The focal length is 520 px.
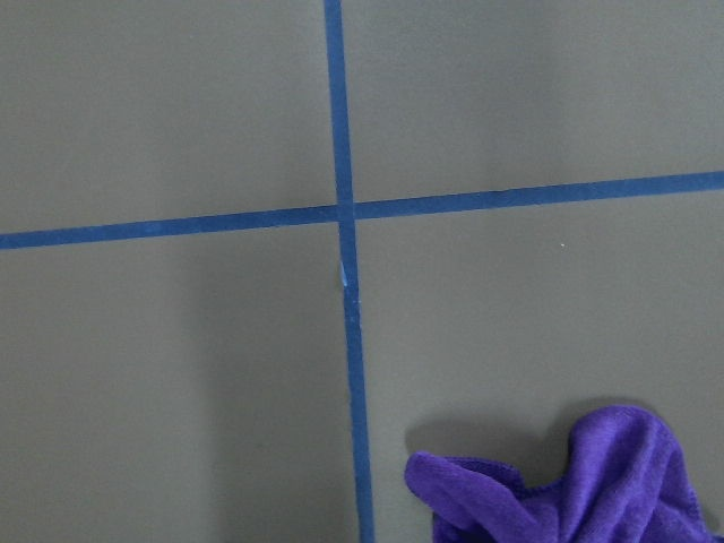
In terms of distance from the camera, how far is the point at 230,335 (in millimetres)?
324

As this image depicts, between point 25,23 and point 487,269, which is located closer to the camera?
point 487,269

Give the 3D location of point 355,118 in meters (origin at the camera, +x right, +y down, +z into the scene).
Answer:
(-0.005, -0.090, 0.310)

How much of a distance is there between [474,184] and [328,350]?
13.1 cm

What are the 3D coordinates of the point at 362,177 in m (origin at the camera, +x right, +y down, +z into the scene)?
(-0.001, -0.055, 0.311)

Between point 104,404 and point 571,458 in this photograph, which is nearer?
point 571,458

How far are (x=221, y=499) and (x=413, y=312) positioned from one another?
0.556 ft

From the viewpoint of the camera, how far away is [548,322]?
30.6 cm

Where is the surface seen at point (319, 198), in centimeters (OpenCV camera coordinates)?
(-2.6, -4.3, 31.4)

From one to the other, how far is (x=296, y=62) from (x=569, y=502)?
289mm

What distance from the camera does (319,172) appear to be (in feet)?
1.028

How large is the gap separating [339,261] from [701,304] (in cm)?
20.9

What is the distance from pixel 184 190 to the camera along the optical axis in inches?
12.68

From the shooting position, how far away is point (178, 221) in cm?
32.3

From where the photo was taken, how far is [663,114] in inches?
11.56

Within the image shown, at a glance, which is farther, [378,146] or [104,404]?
[104,404]

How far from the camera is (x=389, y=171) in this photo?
1.016ft

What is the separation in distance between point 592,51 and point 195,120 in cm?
23.6

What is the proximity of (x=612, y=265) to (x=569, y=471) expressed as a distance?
0.118m

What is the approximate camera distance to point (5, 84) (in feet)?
1.085

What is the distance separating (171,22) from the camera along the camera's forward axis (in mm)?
318
